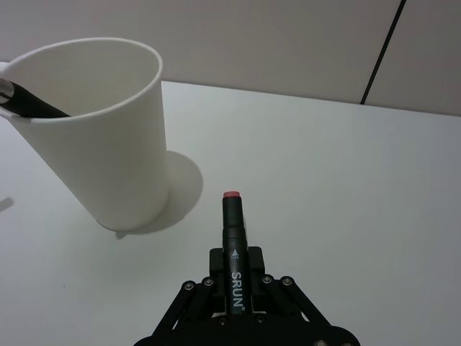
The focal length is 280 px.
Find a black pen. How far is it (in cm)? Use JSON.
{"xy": [18, 101], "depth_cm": 11.6}
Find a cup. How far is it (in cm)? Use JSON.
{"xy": [106, 151], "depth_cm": 14.6}
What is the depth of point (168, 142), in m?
0.292
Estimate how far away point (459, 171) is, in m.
0.259
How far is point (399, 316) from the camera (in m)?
0.178
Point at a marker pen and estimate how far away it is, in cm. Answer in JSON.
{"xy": [238, 288], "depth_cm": 14.6}
